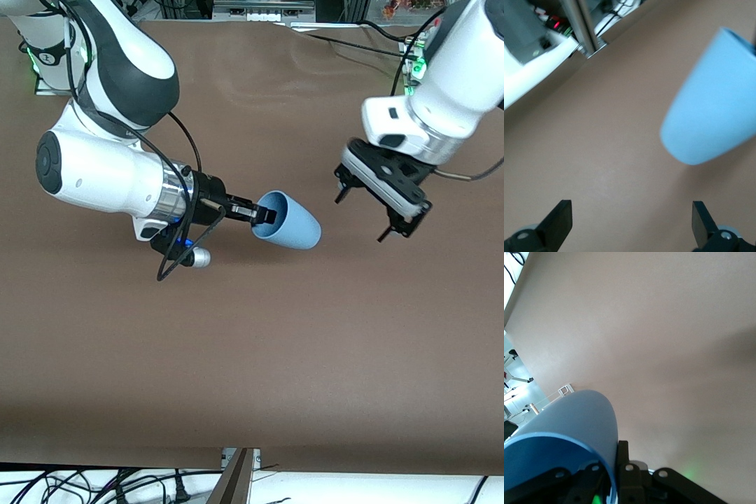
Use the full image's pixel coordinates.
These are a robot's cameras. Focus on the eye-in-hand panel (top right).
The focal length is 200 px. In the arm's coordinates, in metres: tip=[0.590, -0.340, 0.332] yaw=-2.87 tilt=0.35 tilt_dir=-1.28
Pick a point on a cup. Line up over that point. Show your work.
Cup: pixel (727, 104)
Going straight down, the gripper lands at: (643, 190)
Gap right in the picture ≈ 0.102 m
Gap up in the picture ≈ 0.099 m
Picture right, in the arm's axes = (cos(yaw), sin(yaw)) = (cos(-2.87), sin(-2.87)) = (-0.963, -0.268)
Picture up, in the arm's axes = (-sin(yaw), cos(yaw)) = (0.268, -0.963)
Move = gap right × picture right + gap up × picture up = 0.102 × (-0.963, -0.268) + 0.099 × (0.268, -0.963) = (-0.072, -0.123) m
Goal = tip + move = (0.590, -0.340) + (-0.072, -0.123) = (0.518, -0.463) m
Distance to move = √((-0.072)² + (-0.123)²) = 0.143 m
Lined up before moving (within 0.02 m)? 0.143 ≥ 0.02, so no
